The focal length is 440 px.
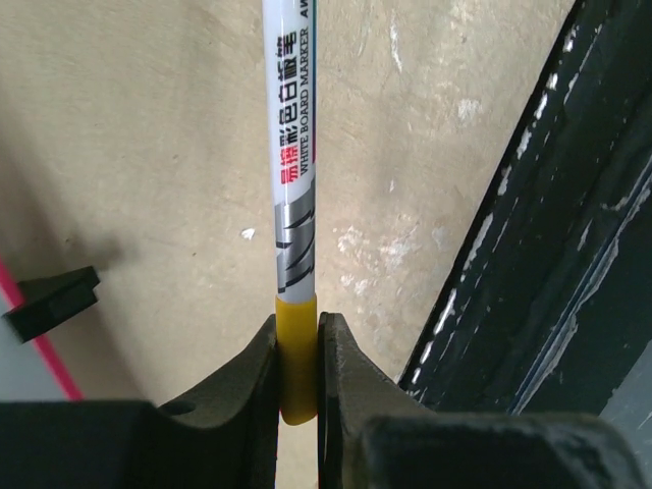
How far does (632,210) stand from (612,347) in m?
0.076

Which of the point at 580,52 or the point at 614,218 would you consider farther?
the point at 614,218

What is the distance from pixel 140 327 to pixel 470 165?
6.81 inches

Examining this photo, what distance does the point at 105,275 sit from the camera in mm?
202

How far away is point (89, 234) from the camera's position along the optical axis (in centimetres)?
19.5

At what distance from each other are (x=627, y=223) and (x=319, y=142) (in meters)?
0.147

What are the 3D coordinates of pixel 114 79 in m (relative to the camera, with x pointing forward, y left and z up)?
(0.172, 0.083, 0.064)

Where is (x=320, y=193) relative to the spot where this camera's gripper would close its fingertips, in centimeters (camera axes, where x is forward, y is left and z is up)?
(4.5, -0.3, 4.9)

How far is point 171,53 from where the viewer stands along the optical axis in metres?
0.170

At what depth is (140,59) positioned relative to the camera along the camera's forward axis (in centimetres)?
17.0

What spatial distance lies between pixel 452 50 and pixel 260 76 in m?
0.078

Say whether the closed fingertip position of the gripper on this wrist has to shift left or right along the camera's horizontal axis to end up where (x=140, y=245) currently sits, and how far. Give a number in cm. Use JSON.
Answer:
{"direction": "left", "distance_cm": 7.8}

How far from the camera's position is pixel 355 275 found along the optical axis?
209mm

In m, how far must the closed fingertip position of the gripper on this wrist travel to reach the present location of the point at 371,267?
0.068

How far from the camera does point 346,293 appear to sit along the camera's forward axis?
0.698ft

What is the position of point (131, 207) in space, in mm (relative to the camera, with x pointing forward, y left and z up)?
(191, 84, 16)

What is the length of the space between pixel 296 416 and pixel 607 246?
175mm

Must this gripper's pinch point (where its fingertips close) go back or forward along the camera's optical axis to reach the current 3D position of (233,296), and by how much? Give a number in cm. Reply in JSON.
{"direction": "forward", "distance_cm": 6.2}

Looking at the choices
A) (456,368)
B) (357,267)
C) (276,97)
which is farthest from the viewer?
(456,368)

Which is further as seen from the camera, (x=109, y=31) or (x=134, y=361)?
(x=134, y=361)

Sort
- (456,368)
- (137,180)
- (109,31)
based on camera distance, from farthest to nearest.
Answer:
(456,368) > (137,180) > (109,31)

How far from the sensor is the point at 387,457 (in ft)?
0.106

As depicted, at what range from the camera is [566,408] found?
237 mm

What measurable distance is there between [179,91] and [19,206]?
0.284ft

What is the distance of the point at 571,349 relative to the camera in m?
0.223

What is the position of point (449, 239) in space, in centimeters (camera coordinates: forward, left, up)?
(20.5, -5.8, 0.2)

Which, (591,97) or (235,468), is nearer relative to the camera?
(235,468)
